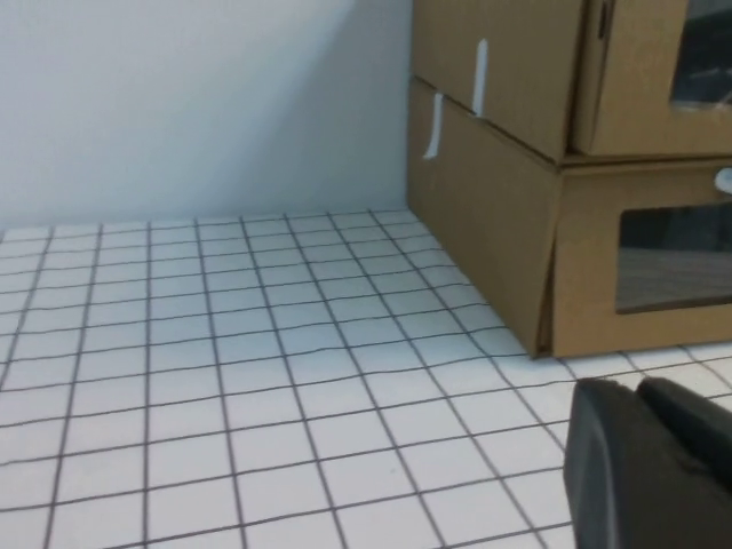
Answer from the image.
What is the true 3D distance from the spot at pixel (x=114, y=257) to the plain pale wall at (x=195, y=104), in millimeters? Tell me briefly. About 159mm apart.
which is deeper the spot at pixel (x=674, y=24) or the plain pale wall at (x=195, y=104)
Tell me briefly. It would be the plain pale wall at (x=195, y=104).
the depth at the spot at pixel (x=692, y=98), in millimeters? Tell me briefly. Somewhere near 397mm.
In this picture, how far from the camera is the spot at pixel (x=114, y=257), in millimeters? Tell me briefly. Roughly 603mm.
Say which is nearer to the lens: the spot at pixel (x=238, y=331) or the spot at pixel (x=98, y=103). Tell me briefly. the spot at pixel (x=238, y=331)
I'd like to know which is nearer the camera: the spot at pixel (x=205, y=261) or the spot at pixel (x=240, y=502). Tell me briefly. It looks like the spot at pixel (x=240, y=502) is nearer.
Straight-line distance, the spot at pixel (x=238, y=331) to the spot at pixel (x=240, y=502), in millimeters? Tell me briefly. Roughly 168mm.
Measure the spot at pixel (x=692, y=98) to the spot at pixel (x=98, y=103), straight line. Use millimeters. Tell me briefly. About 482mm apart.
